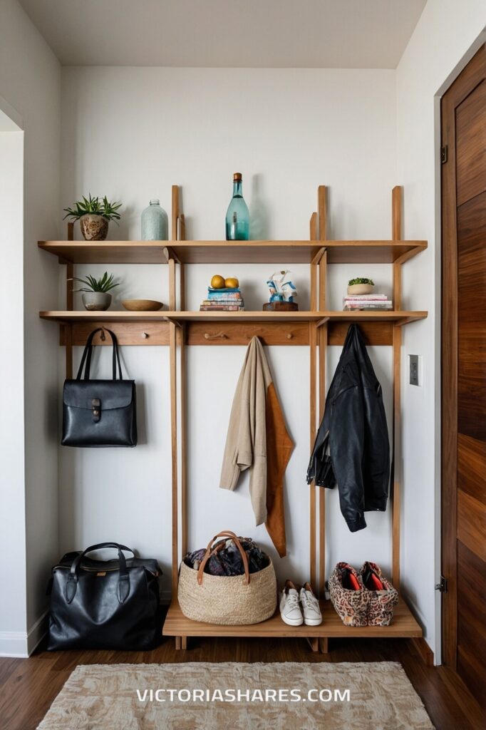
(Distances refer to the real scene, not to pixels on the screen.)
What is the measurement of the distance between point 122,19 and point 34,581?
245cm

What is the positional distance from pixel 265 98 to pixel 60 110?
1.01 metres

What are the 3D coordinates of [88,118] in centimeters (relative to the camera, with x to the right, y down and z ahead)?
(-76, -121, 232)

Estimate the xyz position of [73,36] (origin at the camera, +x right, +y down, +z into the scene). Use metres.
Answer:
(-0.76, -1.47, 2.12)

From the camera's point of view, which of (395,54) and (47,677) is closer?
(47,677)

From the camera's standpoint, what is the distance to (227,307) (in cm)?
212

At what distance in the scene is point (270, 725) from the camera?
5.25ft

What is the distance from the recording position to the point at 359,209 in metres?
2.32

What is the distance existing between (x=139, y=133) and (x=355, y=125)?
106cm

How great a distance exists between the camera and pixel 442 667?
1.88 m

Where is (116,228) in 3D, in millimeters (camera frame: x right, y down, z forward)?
(-626, -676, 2336)

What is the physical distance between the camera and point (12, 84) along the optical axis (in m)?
1.86

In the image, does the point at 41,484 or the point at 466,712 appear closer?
the point at 466,712

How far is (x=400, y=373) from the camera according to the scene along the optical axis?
2262 mm

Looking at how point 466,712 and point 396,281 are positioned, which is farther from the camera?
point 396,281

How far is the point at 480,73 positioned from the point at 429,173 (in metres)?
0.40

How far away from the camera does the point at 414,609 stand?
2.13 metres

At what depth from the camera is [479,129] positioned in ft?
5.21

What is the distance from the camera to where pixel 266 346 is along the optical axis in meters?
2.32

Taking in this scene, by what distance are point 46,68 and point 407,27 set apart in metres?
1.62

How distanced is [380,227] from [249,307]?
75cm
